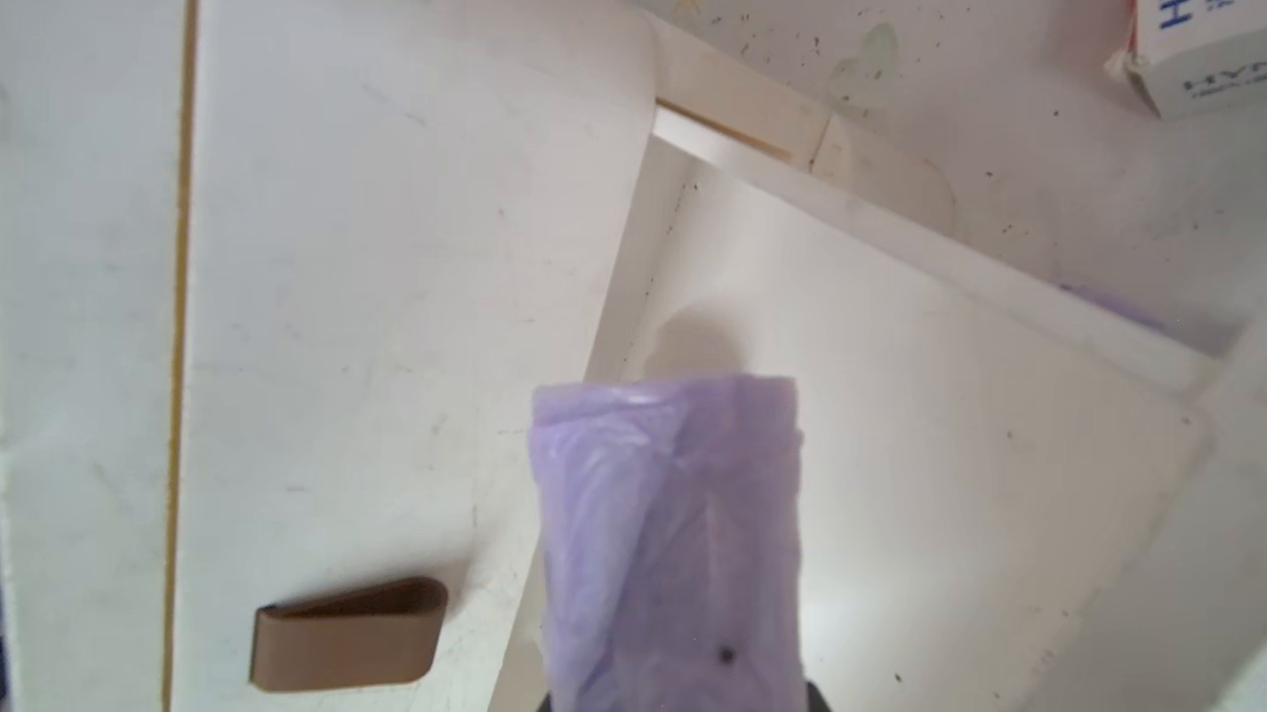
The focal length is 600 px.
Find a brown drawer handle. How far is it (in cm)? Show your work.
Location: (359, 637)
Edge pixels: (345, 593), (353, 687)
Size in the image = √((353 - 345)² + (687 - 593)²) = 94 px
True size ≈ 2.2 cm
Depth = focal length · true size / size in the image = 600 · 2.2 / 94 = 14.0 cm
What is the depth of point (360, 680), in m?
0.138
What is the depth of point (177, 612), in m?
0.113
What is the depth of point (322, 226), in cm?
9.8
